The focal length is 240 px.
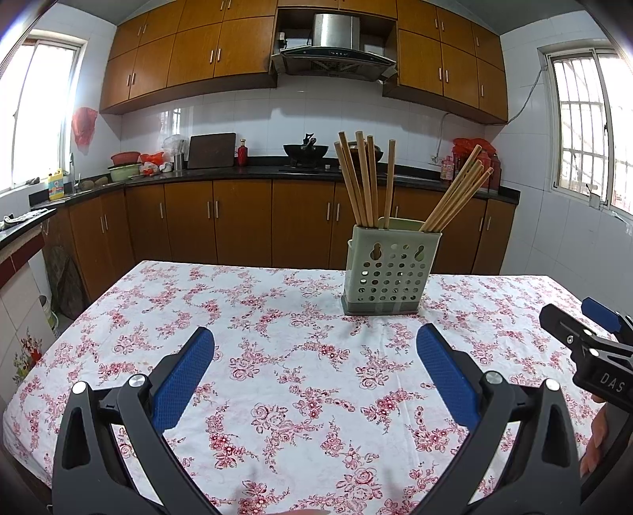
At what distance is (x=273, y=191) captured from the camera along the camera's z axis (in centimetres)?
141.0

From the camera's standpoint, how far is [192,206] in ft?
4.620

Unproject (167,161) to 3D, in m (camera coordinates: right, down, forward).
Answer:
(-1.275, -0.832, 1.708)

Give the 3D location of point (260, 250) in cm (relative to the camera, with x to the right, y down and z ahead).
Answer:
(-35.5, -4.3, 155.7)

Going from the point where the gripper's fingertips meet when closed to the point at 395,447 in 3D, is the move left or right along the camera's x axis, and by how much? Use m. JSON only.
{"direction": "right", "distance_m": 0.074}

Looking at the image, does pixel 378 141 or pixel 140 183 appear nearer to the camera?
pixel 140 183

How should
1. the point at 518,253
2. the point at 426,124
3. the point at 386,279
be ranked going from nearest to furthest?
1. the point at 386,279
2. the point at 518,253
3. the point at 426,124

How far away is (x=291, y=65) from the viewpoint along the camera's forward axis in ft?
4.493

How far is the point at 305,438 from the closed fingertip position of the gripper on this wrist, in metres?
0.140

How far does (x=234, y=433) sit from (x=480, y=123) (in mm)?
2737

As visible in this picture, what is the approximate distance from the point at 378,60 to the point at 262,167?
115.1cm

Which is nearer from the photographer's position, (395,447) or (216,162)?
(395,447)

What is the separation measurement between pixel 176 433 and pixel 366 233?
12.60 inches

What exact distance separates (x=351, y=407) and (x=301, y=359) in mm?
88

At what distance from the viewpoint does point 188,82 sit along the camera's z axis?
4.079 feet

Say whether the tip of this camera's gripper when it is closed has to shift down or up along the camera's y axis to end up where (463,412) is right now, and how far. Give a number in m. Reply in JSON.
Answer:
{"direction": "down", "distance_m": 0.019}

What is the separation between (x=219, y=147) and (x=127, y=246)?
3.488ft

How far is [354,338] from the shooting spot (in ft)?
1.054

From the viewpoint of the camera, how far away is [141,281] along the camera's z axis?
39.7 cm

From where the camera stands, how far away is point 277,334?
0.317 m

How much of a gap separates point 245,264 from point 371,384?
1.455 m

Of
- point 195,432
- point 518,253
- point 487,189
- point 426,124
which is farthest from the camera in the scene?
point 426,124

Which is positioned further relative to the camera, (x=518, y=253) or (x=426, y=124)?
(x=426, y=124)

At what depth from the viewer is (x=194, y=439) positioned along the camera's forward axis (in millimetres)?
157

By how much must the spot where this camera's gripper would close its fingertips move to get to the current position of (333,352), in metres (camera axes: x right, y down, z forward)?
(0.022, 0.085, 0.162)

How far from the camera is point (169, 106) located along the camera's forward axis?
160.0 centimetres

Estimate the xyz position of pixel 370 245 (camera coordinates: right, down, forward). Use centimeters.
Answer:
(7.3, -1.7, 32.1)
